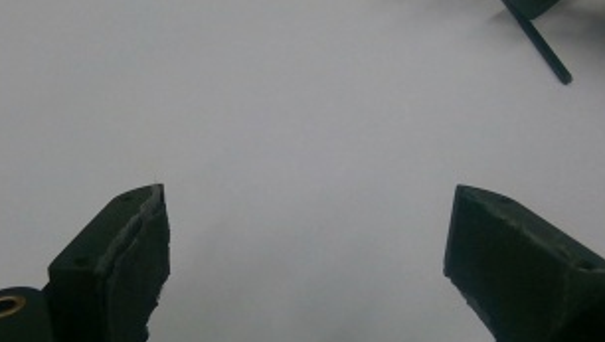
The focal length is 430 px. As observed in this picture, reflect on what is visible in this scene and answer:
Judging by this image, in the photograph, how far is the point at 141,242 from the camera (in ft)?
0.27

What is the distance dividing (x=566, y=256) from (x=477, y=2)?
1.133 feet

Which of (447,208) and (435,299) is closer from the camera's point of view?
(435,299)

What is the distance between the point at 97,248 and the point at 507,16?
372 mm

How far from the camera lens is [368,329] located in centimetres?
17.7

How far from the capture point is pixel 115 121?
244 millimetres

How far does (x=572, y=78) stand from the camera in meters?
0.30

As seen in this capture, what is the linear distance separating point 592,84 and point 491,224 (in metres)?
0.27

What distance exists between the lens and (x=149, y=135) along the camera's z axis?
0.782 feet

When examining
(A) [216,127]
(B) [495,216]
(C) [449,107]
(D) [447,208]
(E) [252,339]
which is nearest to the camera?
(B) [495,216]

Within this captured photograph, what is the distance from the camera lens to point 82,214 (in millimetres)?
200

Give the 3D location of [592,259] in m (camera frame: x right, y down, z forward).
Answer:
(0.047, 0.015, 0.073)

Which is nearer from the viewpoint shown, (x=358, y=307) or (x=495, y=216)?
(x=495, y=216)

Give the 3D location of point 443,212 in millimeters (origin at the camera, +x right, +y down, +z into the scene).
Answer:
(71, 21, 221)

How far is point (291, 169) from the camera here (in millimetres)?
231

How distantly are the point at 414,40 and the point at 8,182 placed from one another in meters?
0.28

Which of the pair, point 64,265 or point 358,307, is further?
point 358,307

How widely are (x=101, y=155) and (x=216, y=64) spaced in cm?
10.1

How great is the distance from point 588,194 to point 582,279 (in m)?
0.20

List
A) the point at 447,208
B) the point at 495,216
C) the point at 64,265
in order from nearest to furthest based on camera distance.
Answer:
the point at 64,265 → the point at 495,216 → the point at 447,208

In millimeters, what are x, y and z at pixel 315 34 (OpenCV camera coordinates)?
(9, -99, 318)

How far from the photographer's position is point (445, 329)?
0.18 metres

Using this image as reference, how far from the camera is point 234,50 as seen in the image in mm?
298
